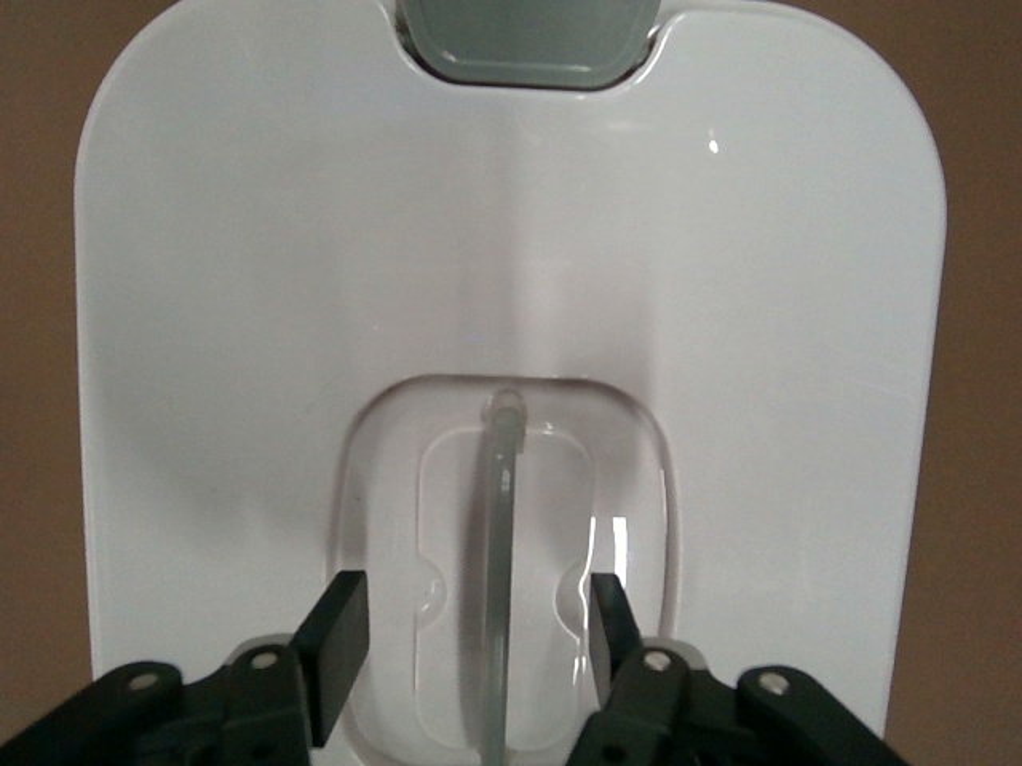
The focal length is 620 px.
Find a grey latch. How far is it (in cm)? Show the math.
Position in the image: (534, 43)
Edges: (412, 44), (647, 44)
Size in pixels = 647 − 412 = 235 px
True size ≈ 5.7 cm
Distance from the camera = focal length × true size ÷ size in pixels = 620 × 5.7 ÷ 235 = 15.0 cm
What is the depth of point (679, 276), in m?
0.161
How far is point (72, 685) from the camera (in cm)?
18.2
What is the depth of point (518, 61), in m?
0.149
